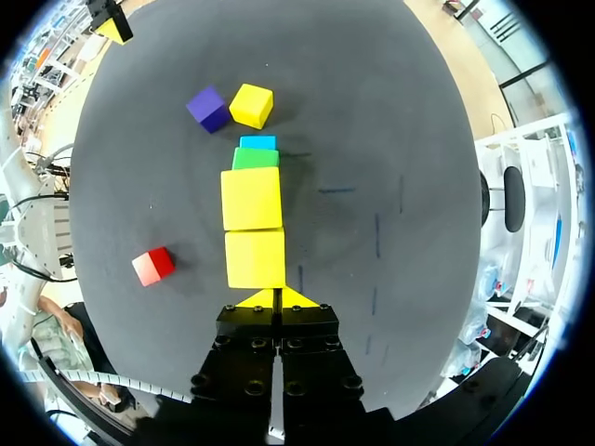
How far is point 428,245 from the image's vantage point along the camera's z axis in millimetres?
187

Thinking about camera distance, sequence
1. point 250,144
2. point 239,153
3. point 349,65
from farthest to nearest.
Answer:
point 349,65
point 250,144
point 239,153

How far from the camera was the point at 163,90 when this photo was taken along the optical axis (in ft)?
0.572

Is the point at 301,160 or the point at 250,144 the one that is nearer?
the point at 250,144

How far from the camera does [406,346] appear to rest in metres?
0.194

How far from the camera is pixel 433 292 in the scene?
19.0 cm

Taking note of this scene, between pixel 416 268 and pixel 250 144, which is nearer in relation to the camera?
pixel 250 144

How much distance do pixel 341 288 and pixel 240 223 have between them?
0.142m

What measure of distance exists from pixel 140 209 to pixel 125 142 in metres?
0.096

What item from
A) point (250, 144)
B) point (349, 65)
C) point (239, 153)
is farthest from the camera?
point (349, 65)

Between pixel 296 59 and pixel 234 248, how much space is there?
0.723 ft

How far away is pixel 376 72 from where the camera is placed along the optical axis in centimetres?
17.7

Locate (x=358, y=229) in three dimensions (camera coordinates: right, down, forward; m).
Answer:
(0.073, 0.012, 0.185)

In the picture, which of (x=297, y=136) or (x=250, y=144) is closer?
(x=250, y=144)

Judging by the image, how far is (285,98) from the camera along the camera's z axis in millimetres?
179

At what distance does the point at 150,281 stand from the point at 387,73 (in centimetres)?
36.4

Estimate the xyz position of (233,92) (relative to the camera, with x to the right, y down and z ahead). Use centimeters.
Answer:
(-5.6, -13.5, 17.7)

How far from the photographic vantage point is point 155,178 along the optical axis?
0.180 metres

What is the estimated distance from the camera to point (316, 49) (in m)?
0.175

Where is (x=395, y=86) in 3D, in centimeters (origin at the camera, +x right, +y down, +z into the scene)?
(13.9, -16.4, 17.8)

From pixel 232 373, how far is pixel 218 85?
243mm

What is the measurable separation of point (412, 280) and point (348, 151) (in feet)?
0.543

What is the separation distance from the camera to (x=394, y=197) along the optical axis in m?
0.184
